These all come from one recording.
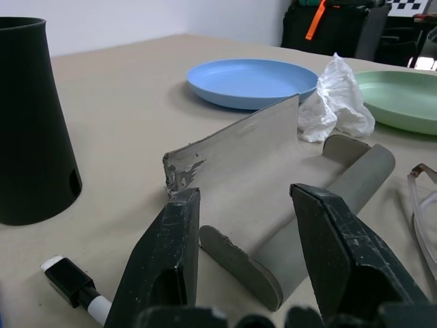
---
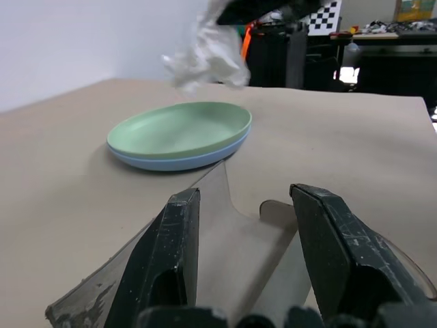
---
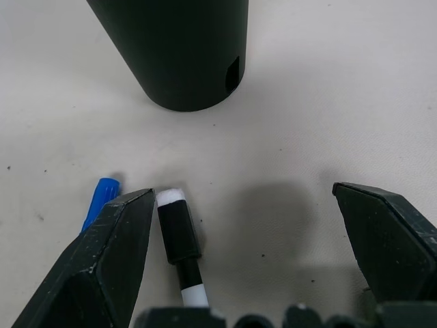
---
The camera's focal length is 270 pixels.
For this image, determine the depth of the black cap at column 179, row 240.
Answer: About 102 mm
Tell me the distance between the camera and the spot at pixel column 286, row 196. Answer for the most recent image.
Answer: About 115 mm
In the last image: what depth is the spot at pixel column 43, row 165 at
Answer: About 133 mm
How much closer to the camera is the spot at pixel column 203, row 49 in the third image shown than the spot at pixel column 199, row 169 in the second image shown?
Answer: 191 mm
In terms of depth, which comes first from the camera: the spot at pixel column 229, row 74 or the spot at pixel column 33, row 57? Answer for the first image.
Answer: The spot at pixel column 33, row 57
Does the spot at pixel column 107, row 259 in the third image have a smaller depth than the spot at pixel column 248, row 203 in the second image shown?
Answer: Yes
